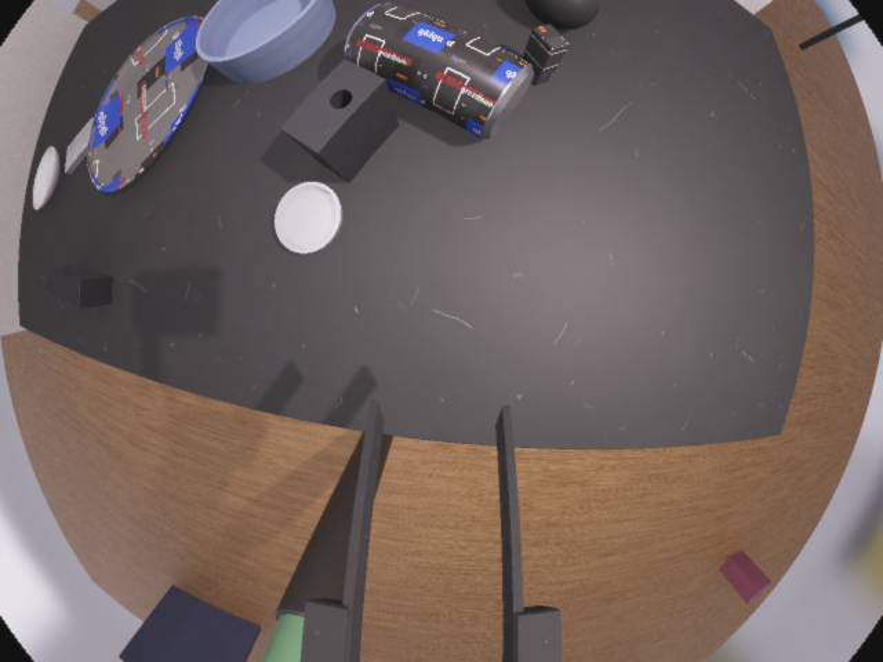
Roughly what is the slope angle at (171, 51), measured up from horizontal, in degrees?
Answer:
0
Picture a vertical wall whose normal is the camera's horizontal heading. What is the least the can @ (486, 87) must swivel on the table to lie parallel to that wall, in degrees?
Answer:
33
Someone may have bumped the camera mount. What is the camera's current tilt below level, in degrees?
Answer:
81
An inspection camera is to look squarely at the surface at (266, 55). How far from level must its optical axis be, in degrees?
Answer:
2
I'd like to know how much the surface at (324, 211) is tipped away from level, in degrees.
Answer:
0
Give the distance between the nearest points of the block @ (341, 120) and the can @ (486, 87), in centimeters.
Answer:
1
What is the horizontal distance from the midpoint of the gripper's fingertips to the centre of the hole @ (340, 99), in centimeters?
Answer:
17
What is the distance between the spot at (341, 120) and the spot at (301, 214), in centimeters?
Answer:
9
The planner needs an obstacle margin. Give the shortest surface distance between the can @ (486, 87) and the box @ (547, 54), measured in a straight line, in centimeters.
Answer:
2
